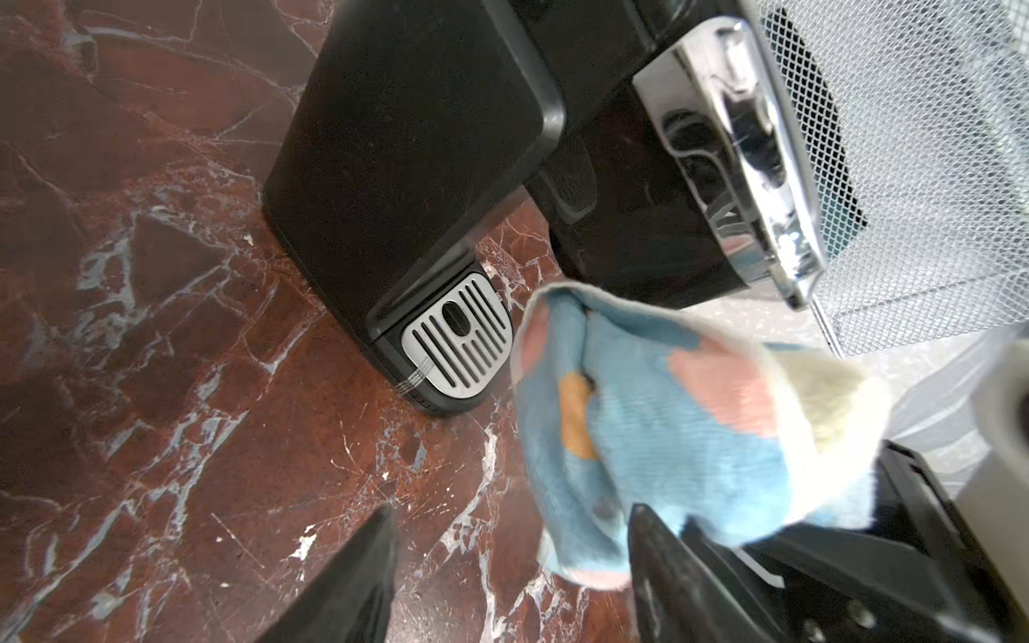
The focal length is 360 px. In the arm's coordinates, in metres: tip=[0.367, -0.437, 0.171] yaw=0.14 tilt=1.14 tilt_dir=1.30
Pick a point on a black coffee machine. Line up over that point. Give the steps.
Black coffee machine: pixel (616, 103)
Going straight down, the gripper lands at: (323, 531)
Offset right in the picture ≈ 0.000 m
Offset up in the picture ≈ 0.111 m
Picture right, in the arm's axes = (cos(yaw), sin(yaw)) = (cos(0.14), sin(0.14)) = (0.990, 0.140)
Picture up, in the arm's axes = (-sin(yaw), cos(yaw)) = (-0.140, 0.990)
Move = offset right · picture right + offset up · picture up = 0.000 · (0.990, 0.140) + 0.111 · (-0.140, 0.990) = (-0.016, 0.110) m
Target = tip + move = (0.367, -0.437) + (-0.016, 0.110) = (0.351, -0.327) m
Distance to move = √((-0.016)² + 0.110²) = 0.111 m
Lined up to begin with (within 0.02 m)? 0.111 ≥ 0.02, so no
